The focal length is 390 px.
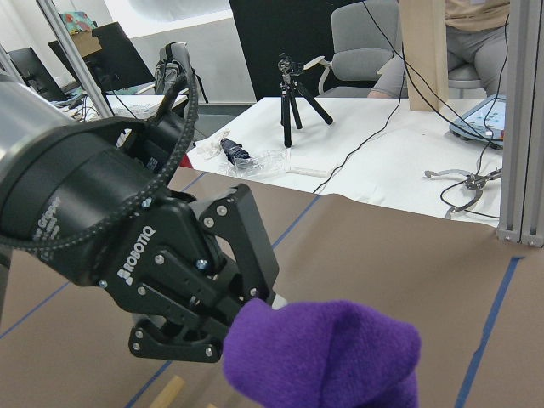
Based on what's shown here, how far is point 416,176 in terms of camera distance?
3.311ft

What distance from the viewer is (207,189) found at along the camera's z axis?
1.062 metres

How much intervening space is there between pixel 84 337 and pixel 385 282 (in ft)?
1.858

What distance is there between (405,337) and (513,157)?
48.9cm

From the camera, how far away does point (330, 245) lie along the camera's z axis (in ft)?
2.453

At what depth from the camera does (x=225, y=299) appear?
0.205m

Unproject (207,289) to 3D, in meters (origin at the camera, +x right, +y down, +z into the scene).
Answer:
(-0.033, 0.044, 0.201)

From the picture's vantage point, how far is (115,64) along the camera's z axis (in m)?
1.955

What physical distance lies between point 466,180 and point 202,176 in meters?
0.689

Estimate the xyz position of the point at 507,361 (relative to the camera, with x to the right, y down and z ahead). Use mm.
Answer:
(291, 197, 486)

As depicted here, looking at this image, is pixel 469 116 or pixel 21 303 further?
pixel 469 116

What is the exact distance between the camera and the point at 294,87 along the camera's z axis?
4.311 ft

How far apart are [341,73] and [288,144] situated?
1.252 metres

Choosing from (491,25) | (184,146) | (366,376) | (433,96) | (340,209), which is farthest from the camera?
(491,25)

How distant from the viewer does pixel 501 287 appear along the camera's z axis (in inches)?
22.40

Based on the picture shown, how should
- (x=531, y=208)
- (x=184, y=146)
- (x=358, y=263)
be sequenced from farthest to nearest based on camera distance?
(x=358, y=263), (x=531, y=208), (x=184, y=146)

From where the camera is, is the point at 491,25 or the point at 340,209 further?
the point at 491,25

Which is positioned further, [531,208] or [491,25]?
[491,25]

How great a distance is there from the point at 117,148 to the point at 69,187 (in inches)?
1.59

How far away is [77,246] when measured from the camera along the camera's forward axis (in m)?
0.190

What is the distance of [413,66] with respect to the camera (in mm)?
1222

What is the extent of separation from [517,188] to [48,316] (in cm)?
90.4

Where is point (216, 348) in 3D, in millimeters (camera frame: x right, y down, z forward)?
(-32, 82, 220)
